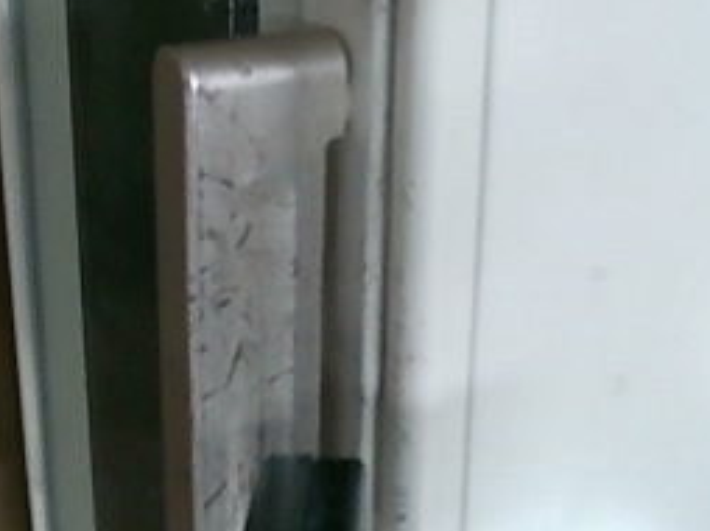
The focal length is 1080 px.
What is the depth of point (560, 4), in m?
0.165
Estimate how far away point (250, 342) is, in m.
0.163
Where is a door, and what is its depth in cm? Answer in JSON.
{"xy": [118, 18], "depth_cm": 23.0}
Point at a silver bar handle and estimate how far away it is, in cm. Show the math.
Pixel: (250, 269)
Edge pixels: (160, 294), (320, 294)
Span in the image = 320 - 160 = 160 px
Physical span ≈ 2.4 cm
Depth = focal length × physical span / span in the image = 1080 × 2.4 / 160 = 16.2 cm
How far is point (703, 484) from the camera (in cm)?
22.9
